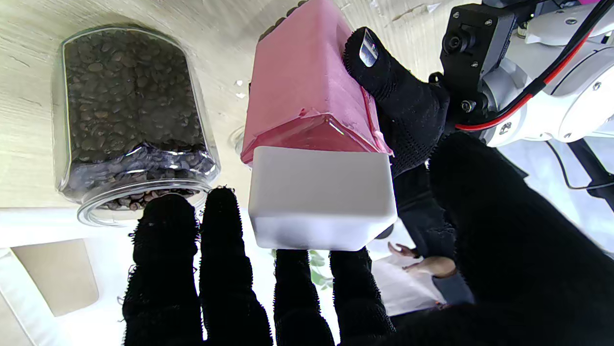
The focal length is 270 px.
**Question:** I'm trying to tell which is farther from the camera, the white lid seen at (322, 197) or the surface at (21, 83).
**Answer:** surface at (21, 83)

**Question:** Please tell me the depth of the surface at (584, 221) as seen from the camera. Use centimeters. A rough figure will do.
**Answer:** 211

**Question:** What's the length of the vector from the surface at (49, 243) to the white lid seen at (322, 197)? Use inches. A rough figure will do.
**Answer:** 21

